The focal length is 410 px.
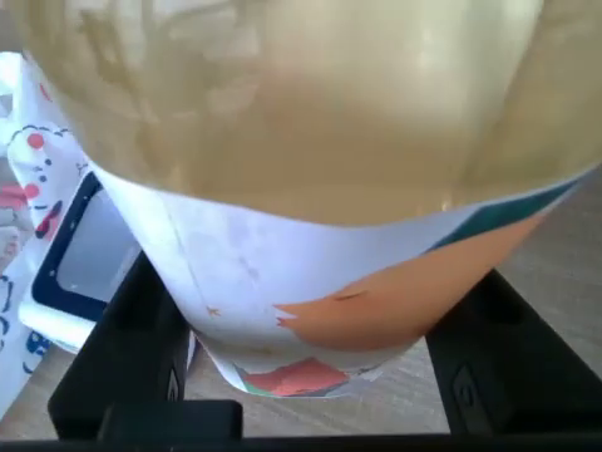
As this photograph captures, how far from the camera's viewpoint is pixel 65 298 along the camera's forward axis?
21.0 cm

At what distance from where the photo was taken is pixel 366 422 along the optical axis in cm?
21.1

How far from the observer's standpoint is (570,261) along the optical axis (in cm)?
24.1

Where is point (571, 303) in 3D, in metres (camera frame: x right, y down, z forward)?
(0.141, 0.041, 0.229)

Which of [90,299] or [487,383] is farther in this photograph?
[90,299]

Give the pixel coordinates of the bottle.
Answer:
(326,188)

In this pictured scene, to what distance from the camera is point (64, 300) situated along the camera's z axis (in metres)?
0.209

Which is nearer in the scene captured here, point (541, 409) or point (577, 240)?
point (541, 409)

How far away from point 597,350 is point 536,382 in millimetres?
177

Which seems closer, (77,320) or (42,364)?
(77,320)

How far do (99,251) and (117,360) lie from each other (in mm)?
169

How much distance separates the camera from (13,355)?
218 mm

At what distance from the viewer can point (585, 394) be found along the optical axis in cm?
7.4

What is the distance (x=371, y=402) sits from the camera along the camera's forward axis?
0.709ft

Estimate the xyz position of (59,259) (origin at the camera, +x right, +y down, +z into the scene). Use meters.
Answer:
(-0.139, 0.019, 0.222)

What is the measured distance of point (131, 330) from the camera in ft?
0.257
